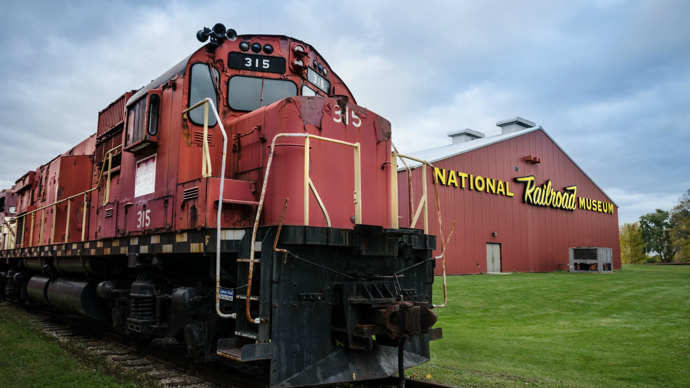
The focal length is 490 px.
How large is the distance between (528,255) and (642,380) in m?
22.6

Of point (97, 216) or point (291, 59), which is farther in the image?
point (97, 216)

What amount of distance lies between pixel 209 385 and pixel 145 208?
227 centimetres

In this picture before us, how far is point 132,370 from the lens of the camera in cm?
593

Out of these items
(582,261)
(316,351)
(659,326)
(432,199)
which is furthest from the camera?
(582,261)

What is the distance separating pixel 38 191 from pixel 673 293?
17111mm

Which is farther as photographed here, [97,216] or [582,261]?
[582,261]

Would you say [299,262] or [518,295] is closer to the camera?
[299,262]

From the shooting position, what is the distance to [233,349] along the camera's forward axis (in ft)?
15.0

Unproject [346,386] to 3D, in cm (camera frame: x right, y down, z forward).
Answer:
(2, 202, 518)

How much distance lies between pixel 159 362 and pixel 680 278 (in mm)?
20163

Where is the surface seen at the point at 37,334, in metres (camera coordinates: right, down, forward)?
(-5.45, 2.49, 8.74)

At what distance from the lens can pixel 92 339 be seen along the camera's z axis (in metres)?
8.54

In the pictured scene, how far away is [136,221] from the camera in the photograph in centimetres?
628

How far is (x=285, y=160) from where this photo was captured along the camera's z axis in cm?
492

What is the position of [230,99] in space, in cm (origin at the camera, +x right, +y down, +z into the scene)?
(-136, -112, 585)

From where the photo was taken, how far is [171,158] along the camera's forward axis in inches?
222

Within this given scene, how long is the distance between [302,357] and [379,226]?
1.43m

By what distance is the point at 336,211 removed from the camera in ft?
16.8

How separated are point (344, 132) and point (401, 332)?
2.19m

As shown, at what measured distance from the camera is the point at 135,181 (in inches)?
260

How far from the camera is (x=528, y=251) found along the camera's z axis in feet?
89.3

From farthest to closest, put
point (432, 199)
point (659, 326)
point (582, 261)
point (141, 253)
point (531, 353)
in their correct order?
point (582, 261) → point (432, 199) → point (659, 326) → point (531, 353) → point (141, 253)
